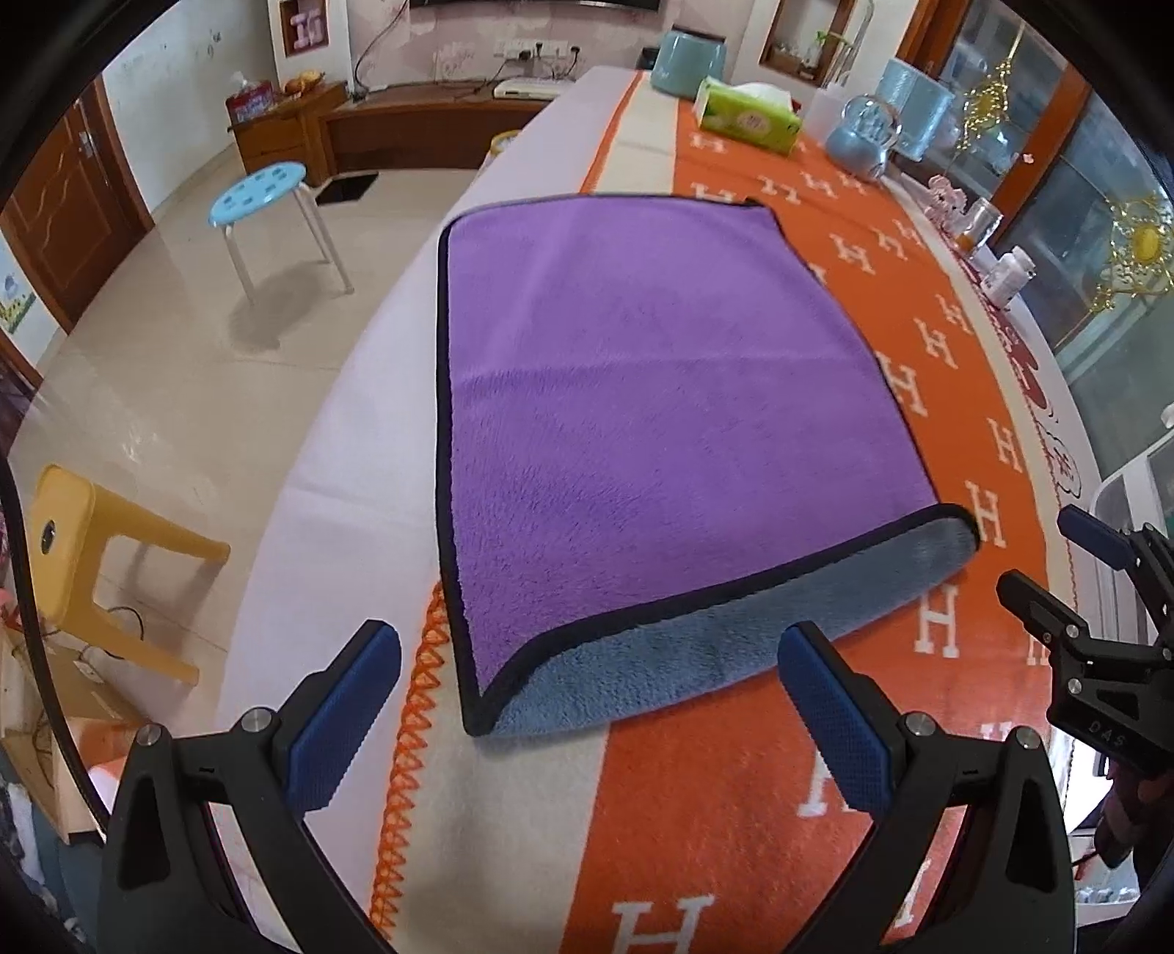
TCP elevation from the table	49 mm
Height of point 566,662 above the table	19 mm
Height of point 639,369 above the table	0 mm
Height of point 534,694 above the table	18 mm
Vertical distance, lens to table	182 mm
